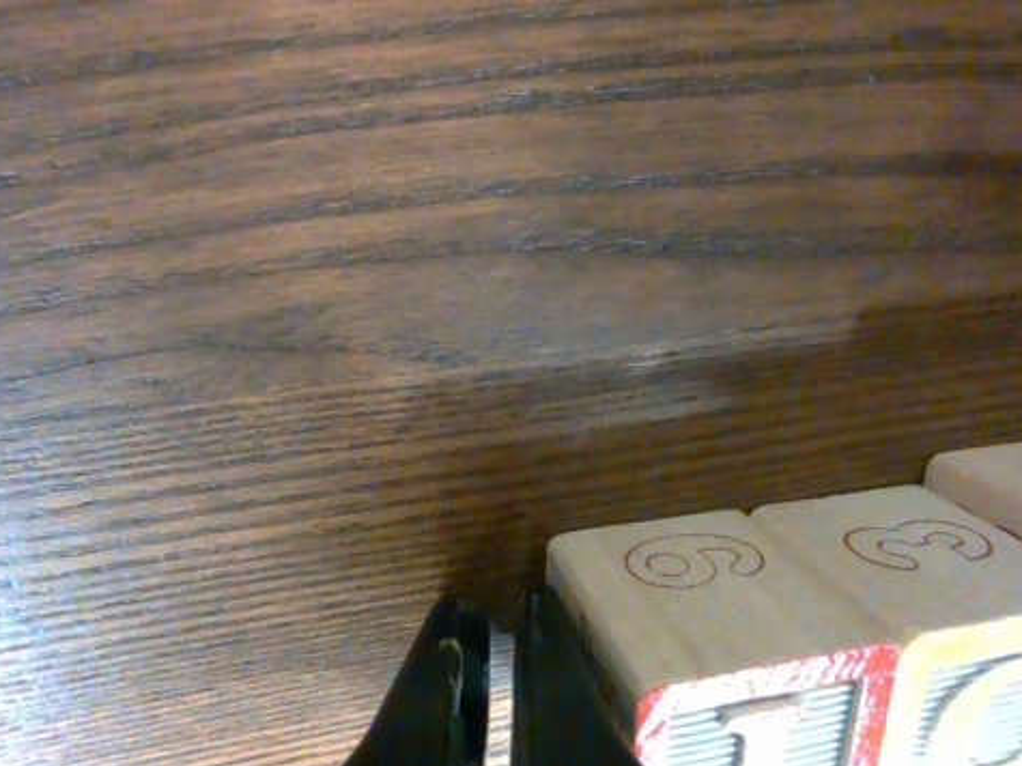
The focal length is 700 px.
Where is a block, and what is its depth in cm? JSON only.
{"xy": [743, 659], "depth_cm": 7.2}
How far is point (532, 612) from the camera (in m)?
0.088
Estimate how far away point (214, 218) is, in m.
0.076
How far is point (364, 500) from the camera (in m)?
0.089
